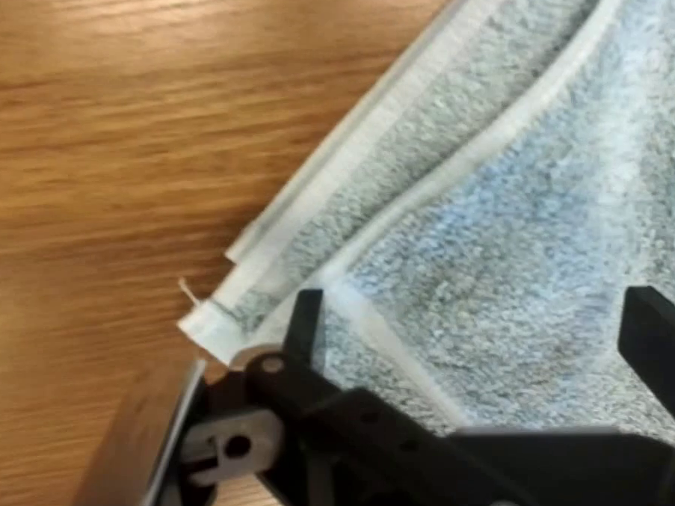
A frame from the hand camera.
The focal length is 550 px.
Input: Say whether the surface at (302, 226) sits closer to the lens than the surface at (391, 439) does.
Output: nope
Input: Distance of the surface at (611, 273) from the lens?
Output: 17.3 centimeters
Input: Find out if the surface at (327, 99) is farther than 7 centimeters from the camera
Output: yep
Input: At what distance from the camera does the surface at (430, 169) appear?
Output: 16.4 centimeters
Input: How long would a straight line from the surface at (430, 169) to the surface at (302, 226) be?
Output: 4.3 centimeters
